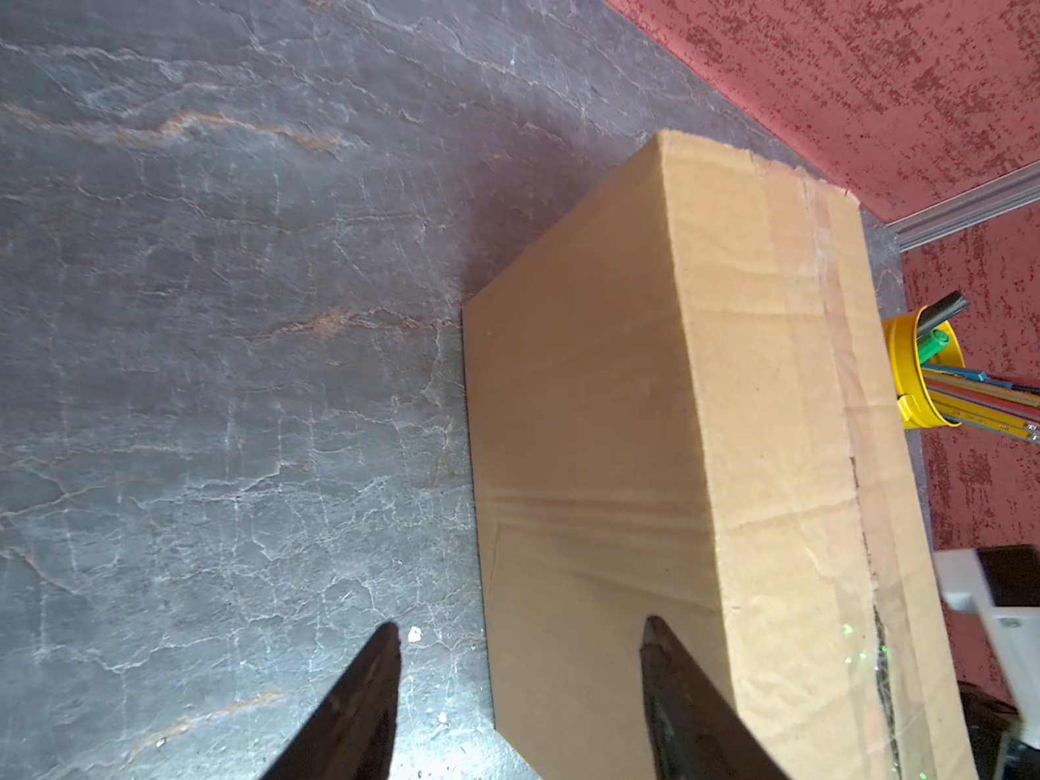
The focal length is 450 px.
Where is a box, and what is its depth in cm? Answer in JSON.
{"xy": [694, 485], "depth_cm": 12.7}
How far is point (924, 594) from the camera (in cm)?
17.3
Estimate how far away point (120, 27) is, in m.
0.216
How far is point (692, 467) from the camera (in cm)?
12.8
